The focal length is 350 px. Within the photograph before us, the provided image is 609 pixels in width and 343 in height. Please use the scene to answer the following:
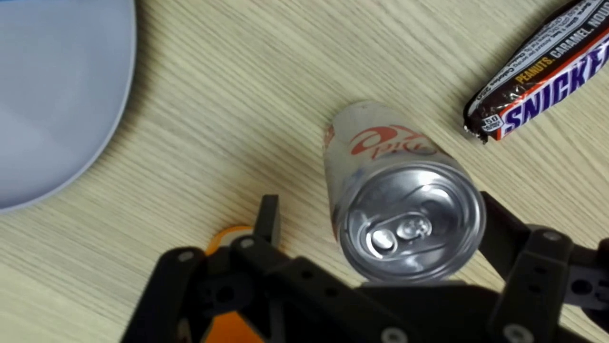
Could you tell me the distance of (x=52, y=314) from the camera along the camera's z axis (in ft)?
0.926

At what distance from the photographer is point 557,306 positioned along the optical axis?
0.082 m

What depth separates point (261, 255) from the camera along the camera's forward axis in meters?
0.109

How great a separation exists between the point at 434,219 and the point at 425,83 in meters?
0.113

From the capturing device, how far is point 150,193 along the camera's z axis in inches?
9.48

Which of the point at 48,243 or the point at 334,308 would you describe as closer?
the point at 334,308

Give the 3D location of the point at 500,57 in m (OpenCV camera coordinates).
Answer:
(0.114, -0.067, 0.205)

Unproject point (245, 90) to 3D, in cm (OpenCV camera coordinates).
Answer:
(-3.8, -5.0, 21.4)

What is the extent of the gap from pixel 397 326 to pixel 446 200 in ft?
0.209

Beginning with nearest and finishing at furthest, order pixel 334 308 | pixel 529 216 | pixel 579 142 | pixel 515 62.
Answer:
1. pixel 334 308
2. pixel 515 62
3. pixel 579 142
4. pixel 529 216

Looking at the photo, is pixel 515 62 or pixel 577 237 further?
pixel 577 237

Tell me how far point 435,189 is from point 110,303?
0.271 metres

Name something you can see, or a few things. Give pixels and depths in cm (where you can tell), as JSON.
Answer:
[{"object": "half-hidden orange cup", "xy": [231, 328]}, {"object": "gray plate", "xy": [60, 102], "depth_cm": 21.5}, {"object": "silver can", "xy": [401, 199], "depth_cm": 12.5}]

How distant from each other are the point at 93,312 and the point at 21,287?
0.057 m

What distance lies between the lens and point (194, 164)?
23.3cm

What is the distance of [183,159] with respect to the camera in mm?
231

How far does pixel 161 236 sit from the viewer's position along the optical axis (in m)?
0.254

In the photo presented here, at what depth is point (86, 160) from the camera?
8.73 inches
